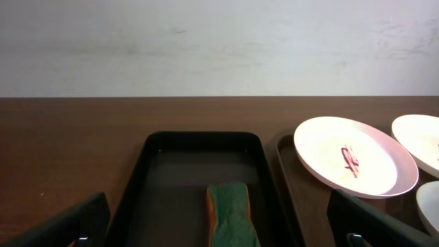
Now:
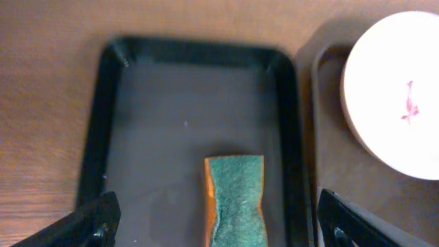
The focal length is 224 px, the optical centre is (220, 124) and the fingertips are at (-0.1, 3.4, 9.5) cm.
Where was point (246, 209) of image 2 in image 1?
[237, 212]
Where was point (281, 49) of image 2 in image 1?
[250, 132]
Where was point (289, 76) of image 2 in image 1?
[256, 144]
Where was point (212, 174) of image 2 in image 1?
[211, 193]
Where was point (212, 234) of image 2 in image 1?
[213, 229]
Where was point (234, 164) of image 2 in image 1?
[226, 186]
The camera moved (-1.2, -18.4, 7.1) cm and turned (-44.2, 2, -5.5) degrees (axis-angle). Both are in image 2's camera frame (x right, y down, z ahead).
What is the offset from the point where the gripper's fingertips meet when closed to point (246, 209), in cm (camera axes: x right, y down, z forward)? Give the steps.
Match in image 1: (237, 212)
Lens distortion: small
Corrected for the turn = (237, 212) rotated by (44.2, -2, 5.5) degrees = (229, 31)
Parallax in y = 31 - 209 = -178 px
Pixels from centre = 31 - 124 = -93 px
Depth = (focal length * move down - pixels from centre * move ahead) / parallax = (224 * (-18.4) - (-93) * 7.1) / (-178) = (-4121.6 - (-660.3)) / (-178) = -3461.3 / (-178) = 19.4 cm
Right of the camera = (x - centre x) * depth / focal length = (246 - 220) * 19.4 / 224 = 2.3 cm
Down from the camera = (y - centre y) * depth / focal length = (209 - 124) * 19.4 / 224 = 7.4 cm
Offset = (right, down, depth) - fingertips = (2.3, 7.4, 19.4) - (-0.1, 3.4, 9.5) = (2.4, 4.0, 9.9) cm
Between the fingers? no
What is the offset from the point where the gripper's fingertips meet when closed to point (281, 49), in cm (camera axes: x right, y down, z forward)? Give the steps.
Match in image 1: (250, 132)
Lens distortion: small
Corrected for the turn = (250, 132) rotated by (44.2, -2, 5.5) degrees = (260, -74)
Parallax in y = -74 - 49 = -123 px
Pixels from centre = -74 - 124 = -198 px
Depth = (focal length * move down - pixels from centre * move ahead) / parallax = (224 * (-18.4) - (-198) * 7.1) / (-123) = (-4121.6 - (-1405.8)) / (-123) = -2715.8 / (-123) = 22.1 cm
Right of the camera = (x - centre x) * depth / focal length = (281 - 220) * 22.1 / 224 = 6.0 cm
Down from the camera = (y - centre y) * depth / focal length = (49 - 124) * 22.1 / 224 = -7.4 cm
Offset = (right, down, depth) - fingertips = (6.0, -7.4, 22.1) - (-0.1, 3.4, 9.5) = (6.1, -10.8, 12.6) cm
Between the fingers? no
